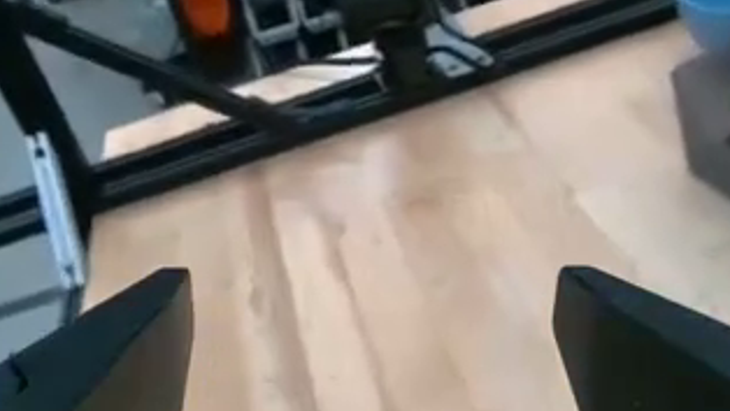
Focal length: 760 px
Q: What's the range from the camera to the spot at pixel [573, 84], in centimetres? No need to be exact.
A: 75
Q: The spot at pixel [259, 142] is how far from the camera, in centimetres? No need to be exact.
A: 77
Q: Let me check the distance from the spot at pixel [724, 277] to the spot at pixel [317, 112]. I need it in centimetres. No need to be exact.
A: 41
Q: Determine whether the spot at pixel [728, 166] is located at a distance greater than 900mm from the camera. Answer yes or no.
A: No.
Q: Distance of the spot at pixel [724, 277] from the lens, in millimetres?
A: 521
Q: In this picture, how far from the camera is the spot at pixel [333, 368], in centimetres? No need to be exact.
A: 54
